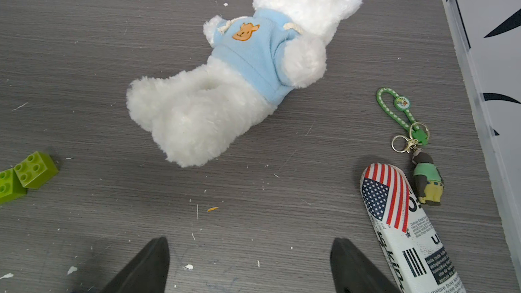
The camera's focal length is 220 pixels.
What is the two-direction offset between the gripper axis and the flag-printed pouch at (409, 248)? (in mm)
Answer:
Right 165 millimeters / down 132 millimeters
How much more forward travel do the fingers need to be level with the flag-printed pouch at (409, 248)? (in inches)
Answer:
Approximately 4 inches
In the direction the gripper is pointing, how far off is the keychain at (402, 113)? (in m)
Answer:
Approximately 0.24 meters
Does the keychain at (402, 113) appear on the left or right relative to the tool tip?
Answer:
Right
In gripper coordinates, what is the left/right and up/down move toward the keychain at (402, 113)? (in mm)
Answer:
Right 218 millimeters / down 50 millimeters
